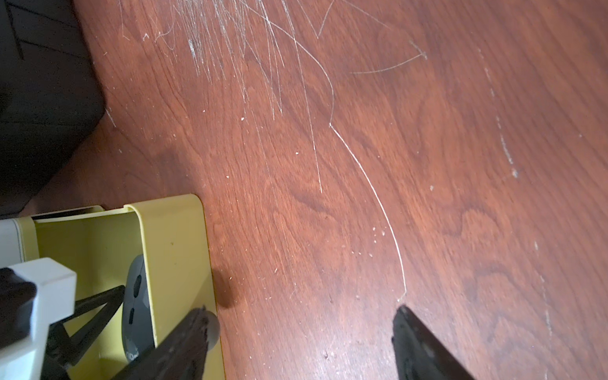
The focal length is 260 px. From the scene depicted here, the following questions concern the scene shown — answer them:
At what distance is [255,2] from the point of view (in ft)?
0.631

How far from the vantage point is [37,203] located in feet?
1.257

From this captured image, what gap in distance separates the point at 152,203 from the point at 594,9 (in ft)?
0.893

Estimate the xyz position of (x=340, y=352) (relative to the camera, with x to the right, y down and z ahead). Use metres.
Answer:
(0.026, 0.106, 0.192)

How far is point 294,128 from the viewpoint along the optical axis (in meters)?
0.190

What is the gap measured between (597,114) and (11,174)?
0.500 m

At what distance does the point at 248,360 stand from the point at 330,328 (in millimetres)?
88

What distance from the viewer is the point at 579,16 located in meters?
0.120

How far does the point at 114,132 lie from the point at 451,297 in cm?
34.4

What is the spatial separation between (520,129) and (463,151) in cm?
2.7

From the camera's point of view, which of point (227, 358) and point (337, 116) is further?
point (227, 358)

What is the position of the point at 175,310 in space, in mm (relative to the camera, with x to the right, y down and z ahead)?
(-96, 83, 202)

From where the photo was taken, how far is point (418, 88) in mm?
151

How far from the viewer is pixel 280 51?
7.39 inches

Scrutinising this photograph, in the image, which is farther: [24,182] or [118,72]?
[24,182]

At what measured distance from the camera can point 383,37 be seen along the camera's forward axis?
0.157m

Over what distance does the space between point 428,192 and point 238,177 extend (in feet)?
0.462

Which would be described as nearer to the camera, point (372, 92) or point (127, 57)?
point (372, 92)

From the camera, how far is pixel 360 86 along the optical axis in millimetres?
166

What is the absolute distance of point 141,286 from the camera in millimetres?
238

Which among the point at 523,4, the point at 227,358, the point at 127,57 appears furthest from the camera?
the point at 127,57

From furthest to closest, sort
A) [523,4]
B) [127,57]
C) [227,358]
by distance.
1. [127,57]
2. [227,358]
3. [523,4]

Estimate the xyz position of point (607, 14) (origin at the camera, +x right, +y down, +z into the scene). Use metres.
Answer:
(0.136, -0.074, 0.116)
